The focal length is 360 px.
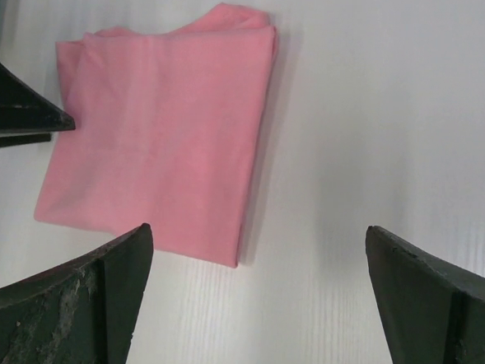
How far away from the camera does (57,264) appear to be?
402 mm

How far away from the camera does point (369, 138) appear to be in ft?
0.894

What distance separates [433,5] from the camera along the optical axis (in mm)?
265

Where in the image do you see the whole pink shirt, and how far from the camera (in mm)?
(157,132), 358 mm

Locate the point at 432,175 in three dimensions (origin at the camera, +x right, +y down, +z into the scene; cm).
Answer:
(13.8, -0.5, 24.9)

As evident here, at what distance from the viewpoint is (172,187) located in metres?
0.345

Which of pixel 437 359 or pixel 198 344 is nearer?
pixel 437 359

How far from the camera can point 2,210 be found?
0.456 metres

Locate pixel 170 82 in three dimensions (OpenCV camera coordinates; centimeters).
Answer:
(-7.1, -9.8, 35.7)

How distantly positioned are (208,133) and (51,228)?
222mm

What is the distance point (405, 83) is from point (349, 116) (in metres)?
0.049

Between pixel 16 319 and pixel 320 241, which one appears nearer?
pixel 16 319

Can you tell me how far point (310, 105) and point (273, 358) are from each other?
0.209 m

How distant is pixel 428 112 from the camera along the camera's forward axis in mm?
256

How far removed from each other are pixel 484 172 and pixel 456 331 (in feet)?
0.664

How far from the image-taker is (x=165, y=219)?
34.2 cm

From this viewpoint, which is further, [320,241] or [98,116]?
[98,116]

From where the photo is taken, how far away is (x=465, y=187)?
0.238 metres
